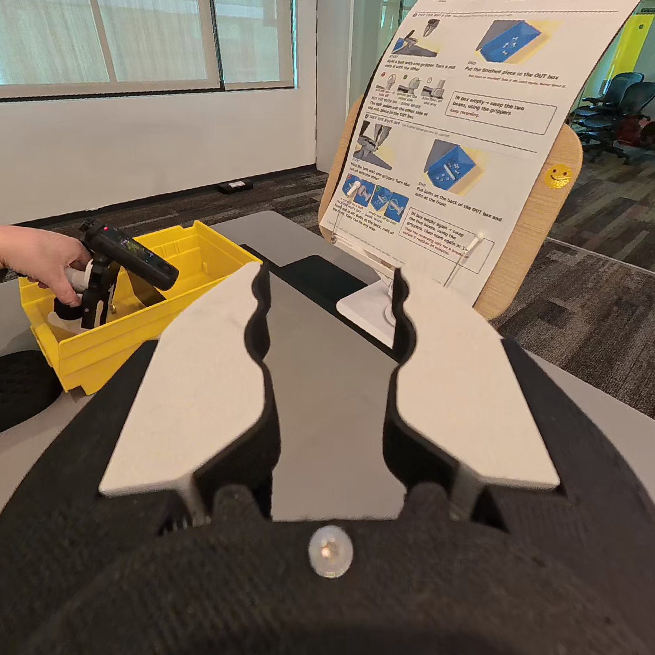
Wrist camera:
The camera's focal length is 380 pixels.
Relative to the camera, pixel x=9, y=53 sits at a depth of 204.9 centimetres.
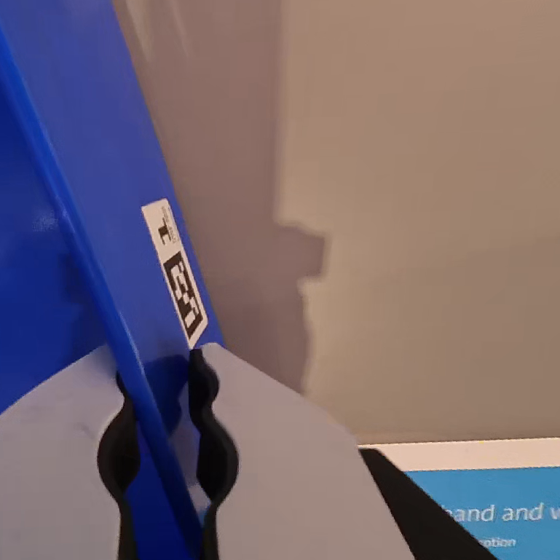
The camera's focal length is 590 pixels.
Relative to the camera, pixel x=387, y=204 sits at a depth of 24.8 centimetres.
